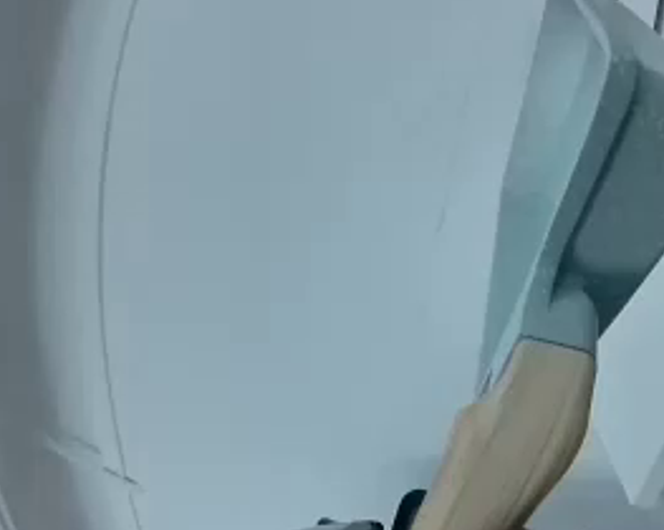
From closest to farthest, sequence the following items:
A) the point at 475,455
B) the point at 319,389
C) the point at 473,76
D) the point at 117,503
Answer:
the point at 475,455
the point at 473,76
the point at 319,389
the point at 117,503

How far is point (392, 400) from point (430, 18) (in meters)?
0.964

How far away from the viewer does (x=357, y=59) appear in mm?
904

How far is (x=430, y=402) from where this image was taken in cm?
94.2

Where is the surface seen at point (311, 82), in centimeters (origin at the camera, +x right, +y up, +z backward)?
(-6.3, 45.3, -95.3)

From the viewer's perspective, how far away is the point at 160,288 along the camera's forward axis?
1.225 meters

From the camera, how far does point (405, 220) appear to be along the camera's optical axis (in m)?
0.908

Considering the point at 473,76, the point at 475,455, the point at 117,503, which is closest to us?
the point at 475,455

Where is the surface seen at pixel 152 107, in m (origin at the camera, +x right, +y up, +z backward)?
(-0.543, 0.475, -1.145)

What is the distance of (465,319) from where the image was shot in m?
0.881

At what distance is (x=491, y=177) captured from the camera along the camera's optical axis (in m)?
0.821

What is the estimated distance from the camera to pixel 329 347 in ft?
3.373

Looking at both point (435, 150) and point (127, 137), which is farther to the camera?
point (127, 137)

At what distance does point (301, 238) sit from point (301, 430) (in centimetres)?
57.2

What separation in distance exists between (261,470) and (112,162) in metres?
1.117

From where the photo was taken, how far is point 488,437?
0.081m

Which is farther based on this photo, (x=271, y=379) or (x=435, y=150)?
(x=271, y=379)

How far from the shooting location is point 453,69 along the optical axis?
824 mm

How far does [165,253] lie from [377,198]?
0.683m

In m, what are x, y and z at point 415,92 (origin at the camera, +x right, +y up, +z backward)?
(0.177, 0.408, -0.863)

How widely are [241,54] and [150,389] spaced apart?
1.109 m

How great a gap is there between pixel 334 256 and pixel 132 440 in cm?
117.5

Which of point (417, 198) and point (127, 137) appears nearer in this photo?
point (417, 198)
